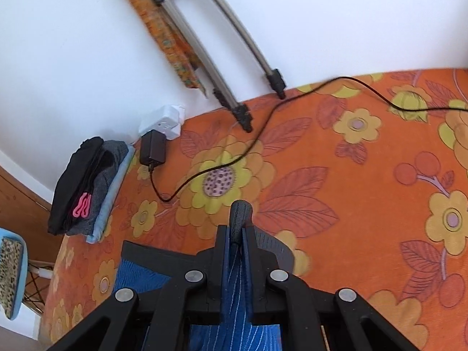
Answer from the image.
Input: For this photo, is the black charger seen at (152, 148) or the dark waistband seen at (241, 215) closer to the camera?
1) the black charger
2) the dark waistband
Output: 2
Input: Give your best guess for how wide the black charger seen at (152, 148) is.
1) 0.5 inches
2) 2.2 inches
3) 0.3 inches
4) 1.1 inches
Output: 2
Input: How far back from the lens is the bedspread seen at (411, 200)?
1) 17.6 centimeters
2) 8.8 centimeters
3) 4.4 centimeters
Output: 1
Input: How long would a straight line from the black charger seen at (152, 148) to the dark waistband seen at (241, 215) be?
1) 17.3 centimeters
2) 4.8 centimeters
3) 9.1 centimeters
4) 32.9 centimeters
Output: 4
